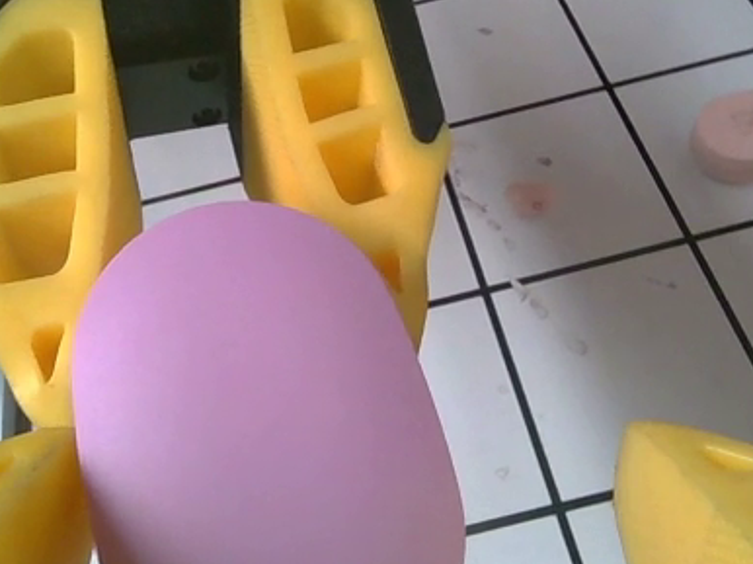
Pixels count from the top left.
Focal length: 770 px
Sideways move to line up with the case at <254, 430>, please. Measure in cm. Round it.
Left: 1 cm.

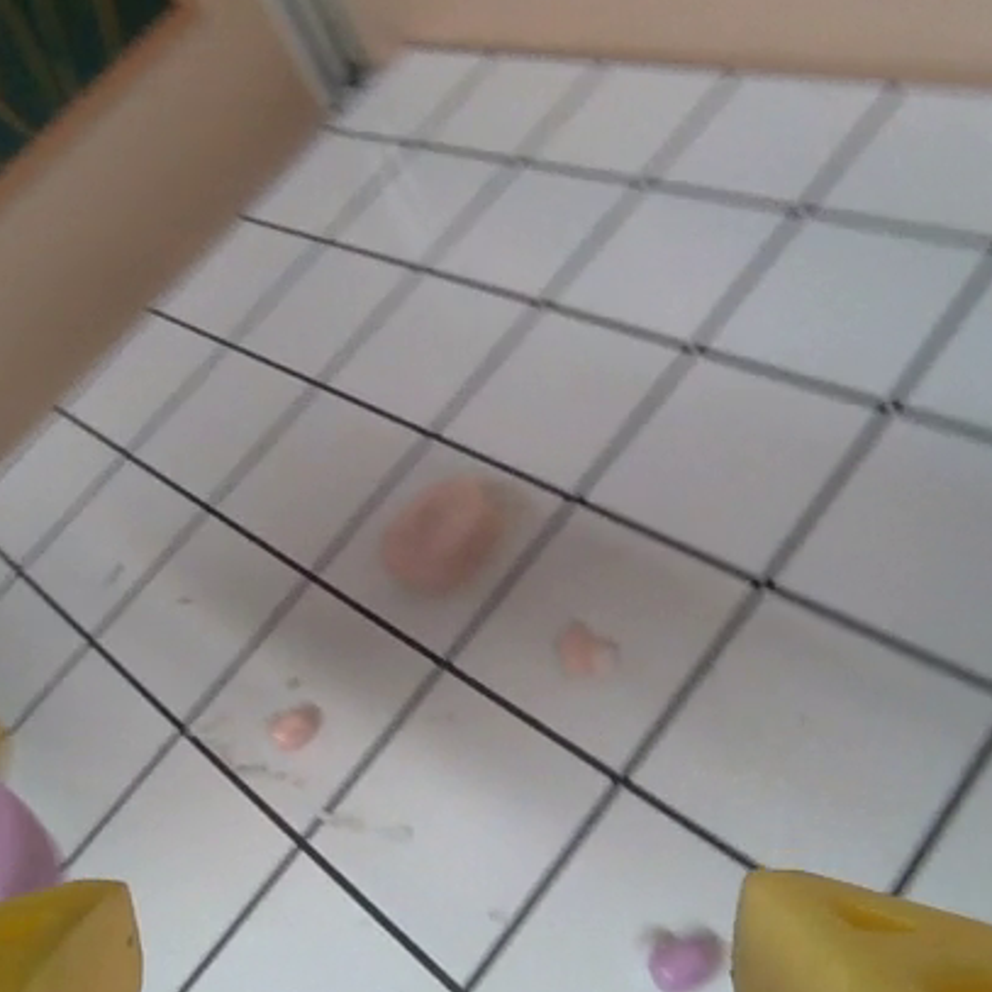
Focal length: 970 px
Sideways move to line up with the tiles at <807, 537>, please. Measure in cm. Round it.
Right: 16 cm.

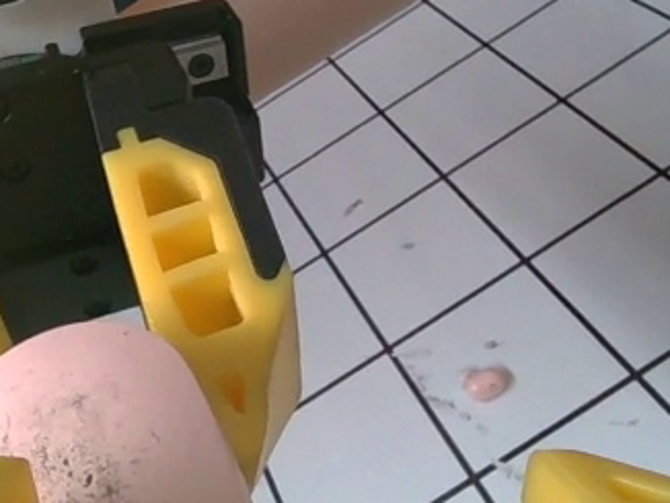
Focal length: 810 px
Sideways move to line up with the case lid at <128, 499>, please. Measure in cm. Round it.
Left: 2 cm.

